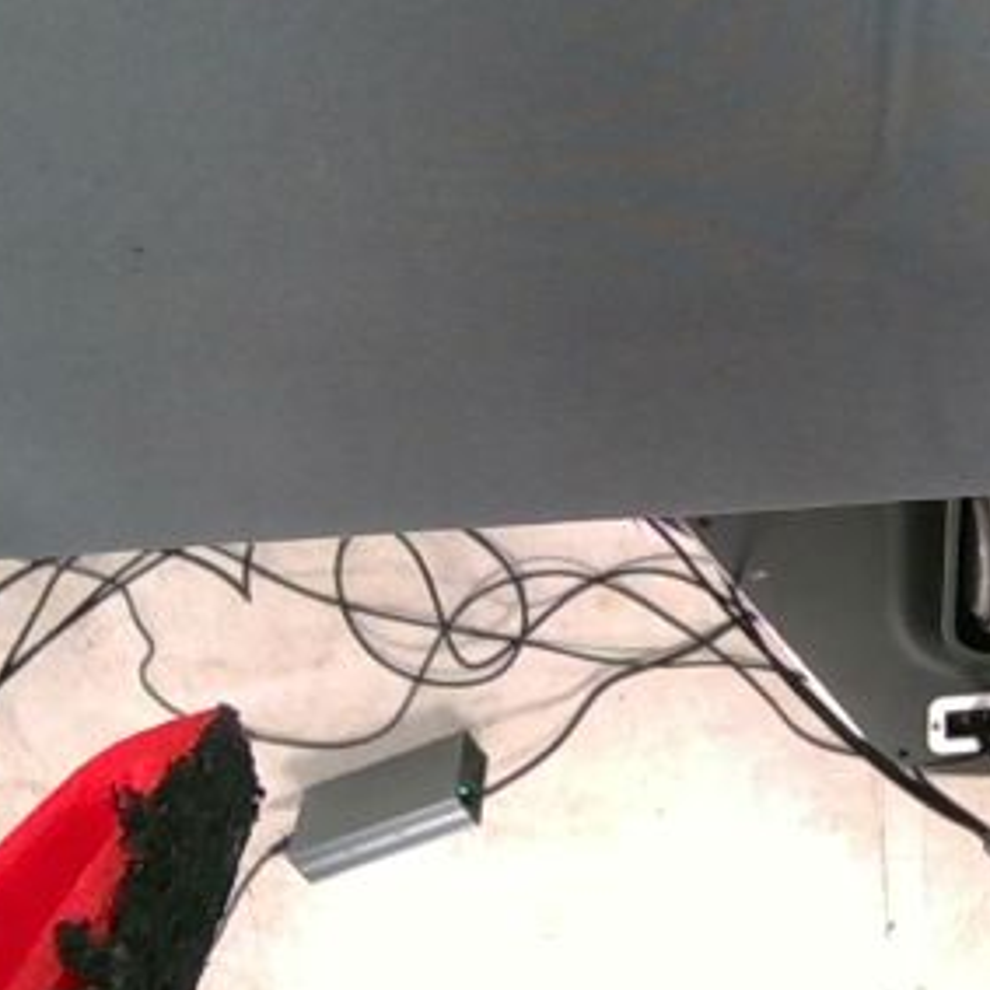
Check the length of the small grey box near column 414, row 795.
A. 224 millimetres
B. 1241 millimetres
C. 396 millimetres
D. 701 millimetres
A.
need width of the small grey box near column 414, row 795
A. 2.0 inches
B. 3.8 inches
B.
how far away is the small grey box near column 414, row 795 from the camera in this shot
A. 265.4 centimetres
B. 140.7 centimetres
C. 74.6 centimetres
B.
